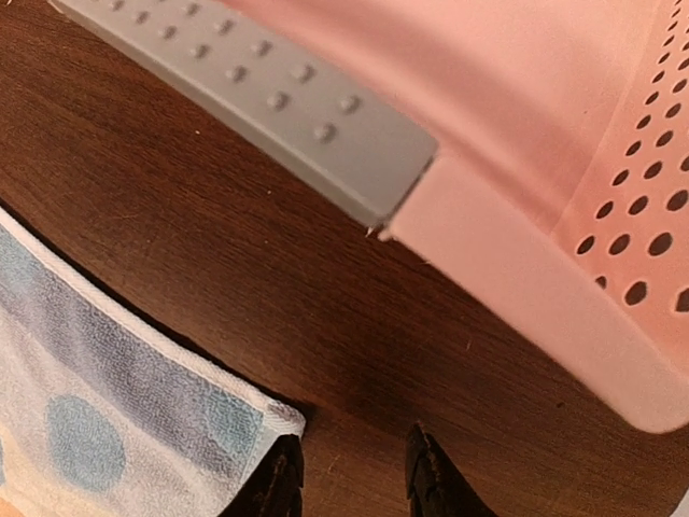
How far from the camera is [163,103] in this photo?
11.9 centimetres

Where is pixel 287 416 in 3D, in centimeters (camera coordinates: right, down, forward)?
(-2.2, 5.5, 11.8)

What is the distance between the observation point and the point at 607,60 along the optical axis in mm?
121

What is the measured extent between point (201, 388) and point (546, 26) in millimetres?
201

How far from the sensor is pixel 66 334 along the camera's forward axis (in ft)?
0.381

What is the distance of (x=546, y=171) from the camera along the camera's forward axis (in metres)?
0.120

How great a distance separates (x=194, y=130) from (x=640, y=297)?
0.479 feet

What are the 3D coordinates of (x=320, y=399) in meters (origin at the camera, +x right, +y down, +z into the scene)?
(-0.010, 0.049, 0.119)

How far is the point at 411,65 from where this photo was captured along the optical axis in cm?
11.9

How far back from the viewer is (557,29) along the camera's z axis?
0.121 m

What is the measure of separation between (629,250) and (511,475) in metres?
0.100

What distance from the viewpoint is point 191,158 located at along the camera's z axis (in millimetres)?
119

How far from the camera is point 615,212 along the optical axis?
0.094 m

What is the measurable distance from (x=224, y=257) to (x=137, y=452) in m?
0.091

